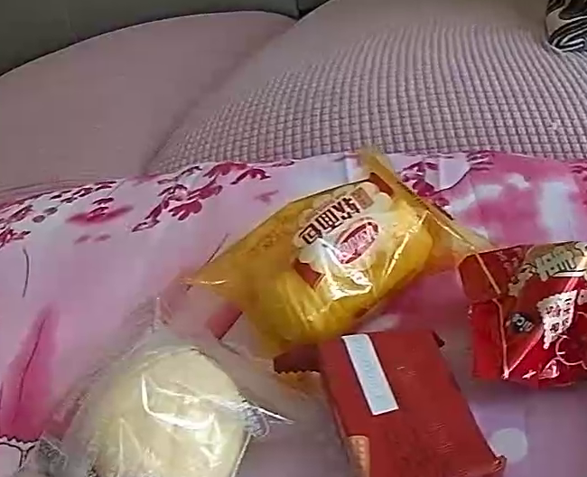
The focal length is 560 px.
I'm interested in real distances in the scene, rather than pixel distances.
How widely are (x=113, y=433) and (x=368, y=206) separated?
4.89 inches

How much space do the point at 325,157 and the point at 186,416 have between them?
225 mm

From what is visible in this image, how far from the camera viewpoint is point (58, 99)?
0.678 m

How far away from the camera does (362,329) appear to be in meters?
0.227

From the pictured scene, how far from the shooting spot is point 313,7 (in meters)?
0.884

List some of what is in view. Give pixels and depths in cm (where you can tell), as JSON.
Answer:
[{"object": "yellow pack", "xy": [333, 258], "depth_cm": 21.0}, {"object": "clear-wrapped white bun", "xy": [171, 430]}, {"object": "red bar", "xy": [405, 439], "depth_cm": 15.2}, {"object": "red crinkled pack", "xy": [577, 313], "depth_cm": 17.3}]

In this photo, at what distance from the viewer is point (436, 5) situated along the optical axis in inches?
23.75

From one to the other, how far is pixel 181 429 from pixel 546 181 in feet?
0.746

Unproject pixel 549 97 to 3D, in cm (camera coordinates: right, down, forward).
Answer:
(17.7, -11.3, 37.0)

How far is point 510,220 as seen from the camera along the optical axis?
0.854ft

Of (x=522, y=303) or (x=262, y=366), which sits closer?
(x=522, y=303)

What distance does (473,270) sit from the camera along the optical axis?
0.211 meters

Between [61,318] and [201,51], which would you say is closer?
[61,318]

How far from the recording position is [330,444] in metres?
0.184

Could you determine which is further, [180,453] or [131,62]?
[131,62]

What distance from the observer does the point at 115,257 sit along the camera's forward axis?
1.022 ft

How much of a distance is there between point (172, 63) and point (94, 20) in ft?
1.235

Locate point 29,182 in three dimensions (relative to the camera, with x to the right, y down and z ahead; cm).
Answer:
(-25.3, -6.8, 49.3)
